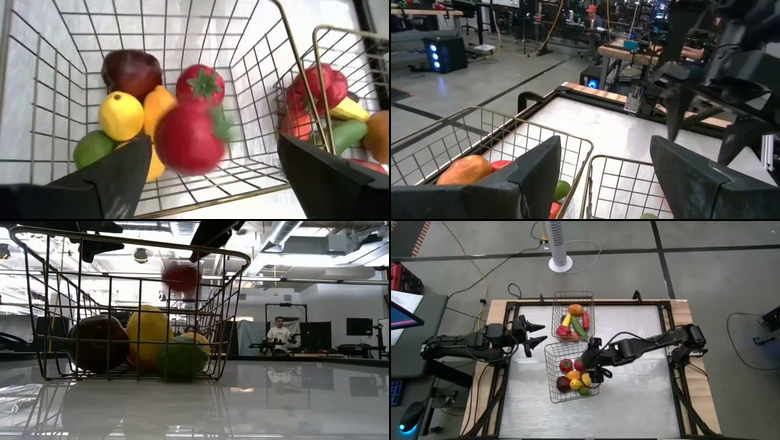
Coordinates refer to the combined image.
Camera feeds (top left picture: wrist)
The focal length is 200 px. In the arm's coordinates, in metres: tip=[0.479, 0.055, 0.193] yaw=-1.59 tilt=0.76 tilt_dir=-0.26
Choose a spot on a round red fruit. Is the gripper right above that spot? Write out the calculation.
Round red fruit: at (188, 137)
Where the gripper would land: (204, 151)
Offset right in the image ≈ -0.011 m
Offset up in the image ≈ 0.009 m
Image right, in the arm's axes = (cos(yaw), sin(yaw)) = (cos(-1.59), sin(-1.59)) = (-0.019, -1.000)
Image up, in the arm's axes = (-sin(yaw), cos(yaw)) = (1.000, -0.019)
Move = offset right × image right + offset up × image up = -0.011 × (-0.019, -1.000) + 0.009 × (1.000, -0.019) = (0.009, 0.011) m
Goal = tip + move = (0.479, 0.055) + (0.009, 0.011) = (0.488, 0.066) m
Distance to move = √(0.009² + 0.011²) = 0.014 m
Lined up (within 0.02 m)? 0.014 < 0.02, so yes
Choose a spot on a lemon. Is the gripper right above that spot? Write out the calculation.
Lemon: at (121, 115)
Where the gripper would land: (204, 151)
Offset right in the image ≈ -0.070 m
Offset up in the image ≈ 0.051 m
Image right, in the arm's axes = (cos(yaw), sin(yaw)) = (cos(-1.59), sin(-1.59)) = (-0.019, -1.000)
Image up, in the arm's axes = (-sin(yaw), cos(yaw)) = (1.000, -0.019)
Move = offset right × image right + offset up × image up = -0.070 × (-0.019, -1.000) + 0.051 × (1.000, -0.019) = (0.052, 0.069) m
Goal = tip + move = (0.479, 0.055) + (0.052, 0.069) = (0.531, 0.124) m
Distance to move = √(0.052² + 0.069²) = 0.086 m
Lined up (within 0.02 m)? 0.086 ≥ 0.02, so no
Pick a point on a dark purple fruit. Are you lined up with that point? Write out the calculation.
Dark purple fruit: at (130, 73)
Where the gripper would land: (204, 151)
Offset right in the image ≈ -0.068 m
Offset up in the image ≈ 0.110 m
Image right, in the arm's axes = (cos(yaw), sin(yaw)) = (cos(-1.59), sin(-1.59)) = (-0.019, -1.000)
Image up, in the arm's axes = (-sin(yaw), cos(yaw)) = (1.000, -0.019)
Move = offset right × image right + offset up × image up = -0.068 × (-0.019, -1.000) + 0.110 × (1.000, -0.019) = (0.111, 0.066) m
Goal = tip + move = (0.479, 0.055) + (0.111, 0.066) = (0.590, 0.121) m
Distance to move = √(0.111² + 0.066²) = 0.129 m
Lined up (within 0.02 m)? 0.129 ≥ 0.02, so no
